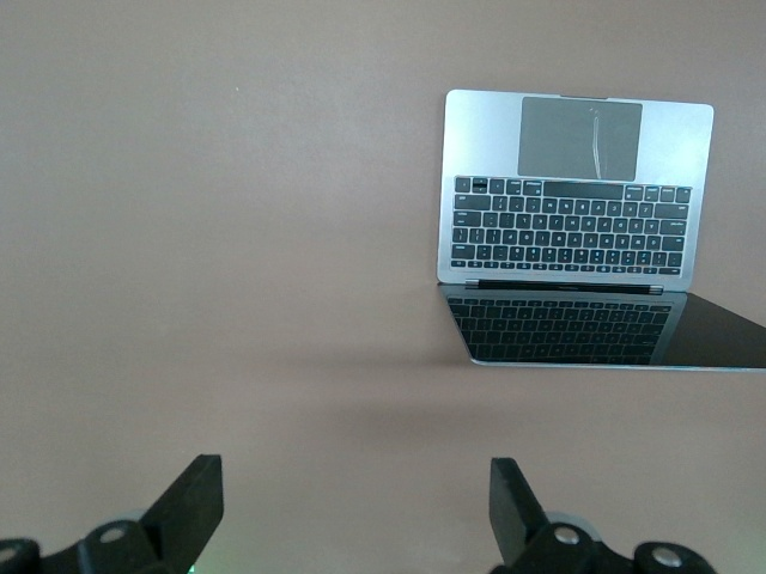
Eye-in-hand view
How long is the keyboard at 511,221 please, in mm? Answer: approximately 273 mm
Not the length, the width: how wide is the keyboard at 511,221, in mm? Answer: approximately 101 mm
Measure the keyboard at 511,221 to the laptop at 572,196, straight line. Use mm. Answer: approximately 74 mm
Depth estimate for the keyboard at 511,221, please. Use mm. Answer: approximately 519 mm
